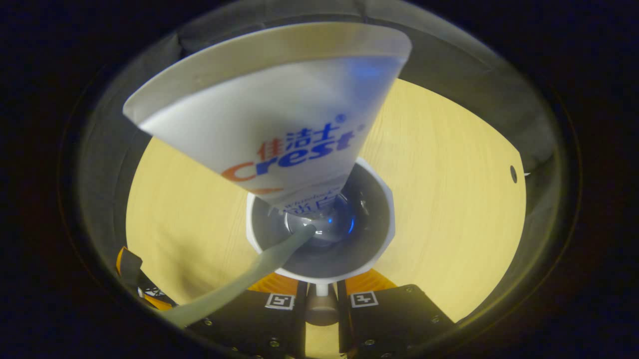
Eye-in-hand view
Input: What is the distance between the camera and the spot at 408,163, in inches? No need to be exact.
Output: About 7 in.
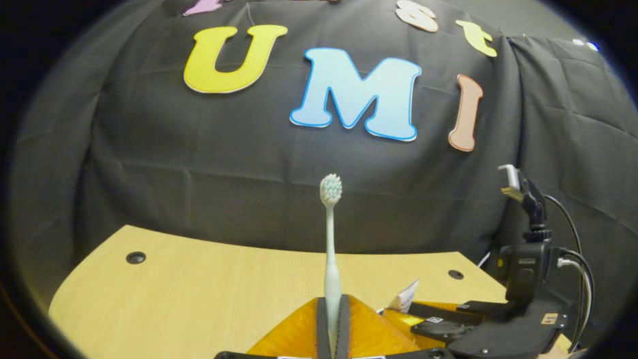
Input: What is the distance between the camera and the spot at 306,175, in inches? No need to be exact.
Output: About 28 in.
